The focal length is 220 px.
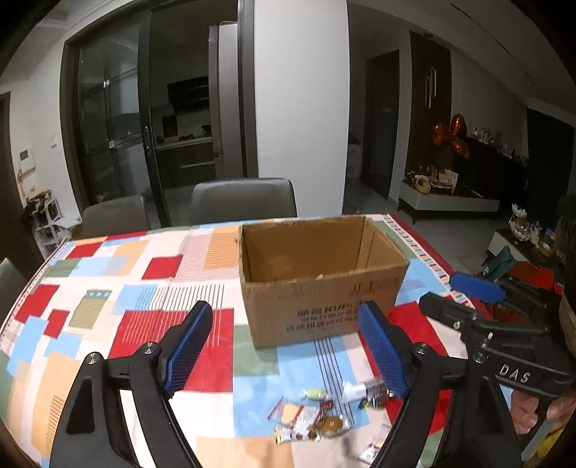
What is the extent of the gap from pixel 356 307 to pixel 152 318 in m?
0.383

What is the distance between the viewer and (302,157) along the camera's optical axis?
1.348 m

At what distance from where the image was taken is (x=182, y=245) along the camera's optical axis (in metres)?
0.592

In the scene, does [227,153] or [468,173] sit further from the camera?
[468,173]

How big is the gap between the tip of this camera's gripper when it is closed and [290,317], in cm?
17.1

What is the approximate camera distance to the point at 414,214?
87.96 inches

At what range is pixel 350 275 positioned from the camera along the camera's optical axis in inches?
10.28

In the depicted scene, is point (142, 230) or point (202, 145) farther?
point (202, 145)

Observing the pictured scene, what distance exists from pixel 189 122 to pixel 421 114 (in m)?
3.359

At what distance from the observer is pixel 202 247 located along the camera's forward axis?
1.912 feet

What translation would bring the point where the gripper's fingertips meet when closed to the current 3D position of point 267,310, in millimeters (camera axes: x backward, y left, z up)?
(-143, 23, -48)

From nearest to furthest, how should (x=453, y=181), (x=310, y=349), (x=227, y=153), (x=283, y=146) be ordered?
(x=310, y=349)
(x=283, y=146)
(x=227, y=153)
(x=453, y=181)

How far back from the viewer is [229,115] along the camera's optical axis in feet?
4.191

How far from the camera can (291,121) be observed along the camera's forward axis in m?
1.211

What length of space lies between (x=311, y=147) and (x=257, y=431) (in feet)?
4.659

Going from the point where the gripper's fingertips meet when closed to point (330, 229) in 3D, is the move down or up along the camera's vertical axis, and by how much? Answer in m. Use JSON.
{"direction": "up", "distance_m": 0.063}

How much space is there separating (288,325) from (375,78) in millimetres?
3516

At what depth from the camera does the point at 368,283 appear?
0.276 m

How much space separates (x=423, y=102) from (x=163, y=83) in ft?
11.760

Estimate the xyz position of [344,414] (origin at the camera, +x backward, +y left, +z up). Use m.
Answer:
(-0.234, -0.083, -0.236)

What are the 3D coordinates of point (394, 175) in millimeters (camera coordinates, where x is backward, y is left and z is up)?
(-2508, -1408, 892)

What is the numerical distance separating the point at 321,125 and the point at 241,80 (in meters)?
0.580

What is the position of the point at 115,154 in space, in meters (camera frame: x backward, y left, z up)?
(-1.199, 1.273, 0.675)

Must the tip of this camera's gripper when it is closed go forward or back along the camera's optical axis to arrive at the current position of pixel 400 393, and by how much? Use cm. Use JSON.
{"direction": "back", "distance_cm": 7.1}

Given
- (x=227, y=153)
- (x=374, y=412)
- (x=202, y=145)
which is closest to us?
(x=374, y=412)

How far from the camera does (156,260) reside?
53.3cm
